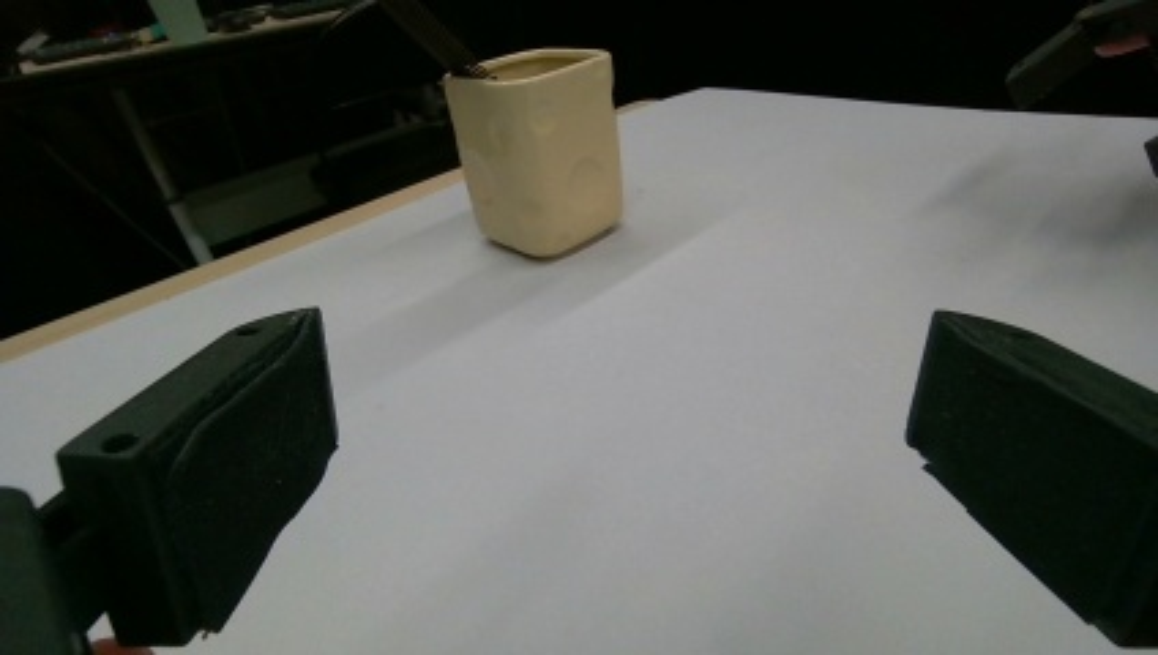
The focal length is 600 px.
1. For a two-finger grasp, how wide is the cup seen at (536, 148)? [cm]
That'd be about 10 cm.
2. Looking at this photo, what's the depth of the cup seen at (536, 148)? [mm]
Close to 338 mm.
